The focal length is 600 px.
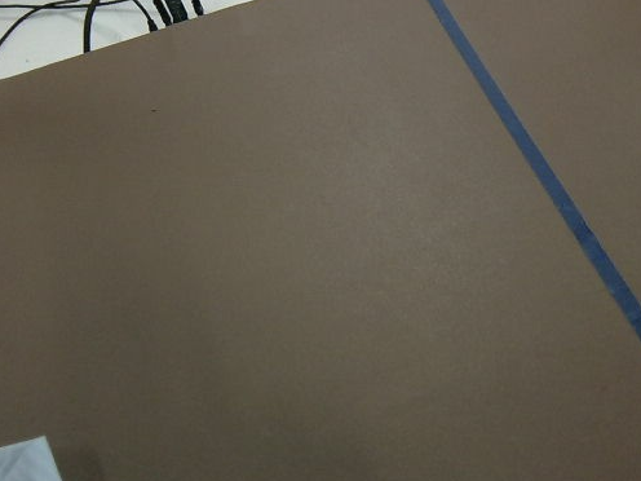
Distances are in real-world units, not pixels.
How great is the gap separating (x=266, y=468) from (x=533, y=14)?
1.110 ft

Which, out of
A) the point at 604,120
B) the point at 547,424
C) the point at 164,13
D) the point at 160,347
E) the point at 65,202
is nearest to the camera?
the point at 547,424

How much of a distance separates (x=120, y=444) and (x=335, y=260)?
144mm

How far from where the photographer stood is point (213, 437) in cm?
30.1

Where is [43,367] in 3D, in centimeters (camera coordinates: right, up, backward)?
(-15.0, -6.9, -33.3)

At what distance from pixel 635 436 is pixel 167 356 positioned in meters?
0.234

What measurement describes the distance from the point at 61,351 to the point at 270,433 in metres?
0.128

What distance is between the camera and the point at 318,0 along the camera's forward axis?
1.456 ft

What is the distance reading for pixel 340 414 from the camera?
0.973 ft

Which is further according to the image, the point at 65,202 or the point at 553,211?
the point at 65,202

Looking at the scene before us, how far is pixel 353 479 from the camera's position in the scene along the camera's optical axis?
28.2 cm

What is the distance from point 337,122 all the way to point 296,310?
13.1cm

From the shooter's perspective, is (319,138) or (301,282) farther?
(319,138)

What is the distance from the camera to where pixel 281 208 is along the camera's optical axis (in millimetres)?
360

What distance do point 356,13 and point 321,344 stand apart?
0.251 m

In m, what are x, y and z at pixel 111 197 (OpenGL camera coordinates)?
(-0.131, 0.028, -0.383)

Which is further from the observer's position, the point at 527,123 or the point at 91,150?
the point at 91,150

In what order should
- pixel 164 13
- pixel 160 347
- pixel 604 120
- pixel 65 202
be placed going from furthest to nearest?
pixel 164 13 → pixel 65 202 → pixel 604 120 → pixel 160 347

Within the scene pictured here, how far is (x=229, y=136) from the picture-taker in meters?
0.393

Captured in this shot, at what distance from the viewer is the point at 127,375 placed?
324 millimetres

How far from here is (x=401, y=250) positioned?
0.334 metres

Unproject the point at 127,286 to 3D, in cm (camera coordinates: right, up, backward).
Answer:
(-11.1, -2.6, -35.0)

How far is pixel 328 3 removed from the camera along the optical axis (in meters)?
0.441
